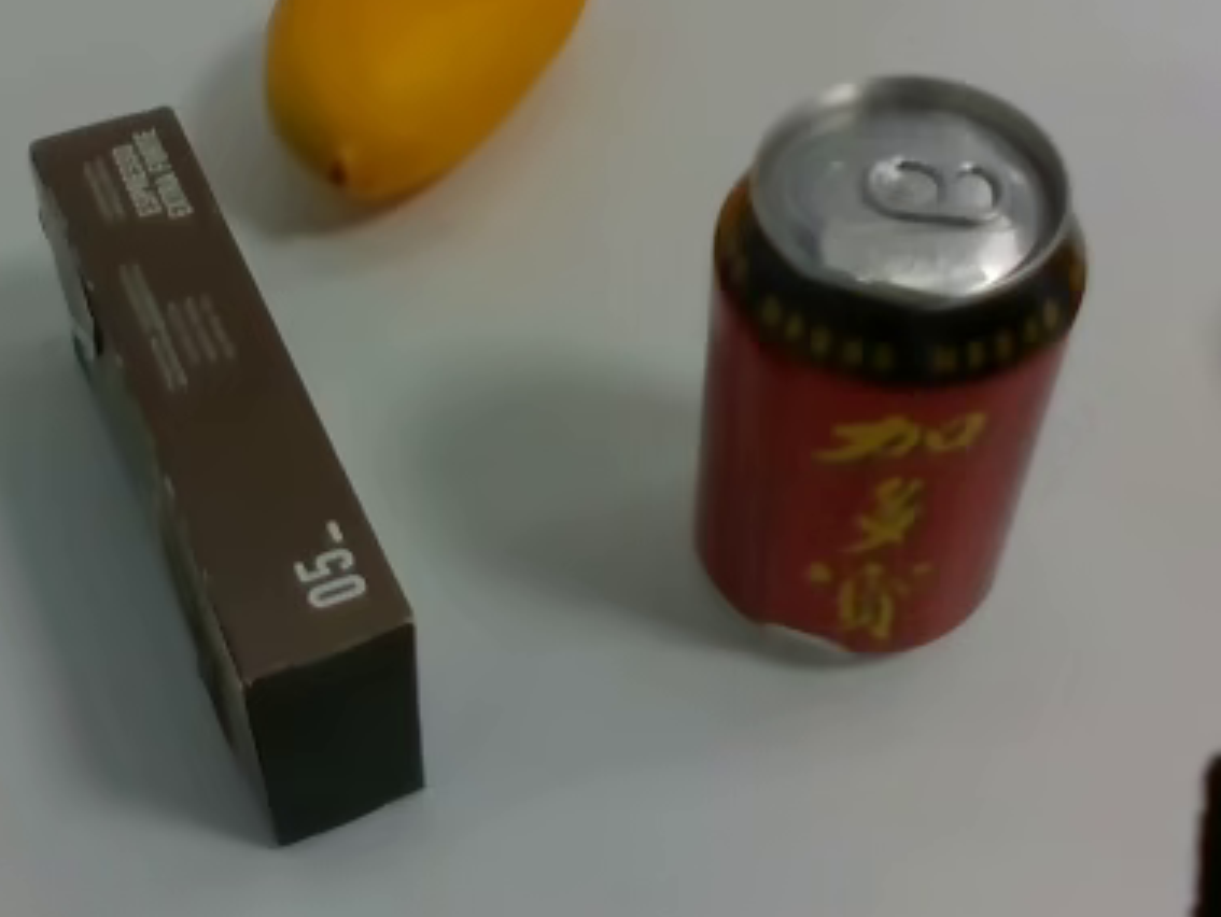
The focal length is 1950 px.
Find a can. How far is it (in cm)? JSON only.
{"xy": [889, 372], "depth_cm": 33.9}
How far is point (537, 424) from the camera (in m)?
0.46
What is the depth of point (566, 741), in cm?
41.0
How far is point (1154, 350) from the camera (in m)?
0.47
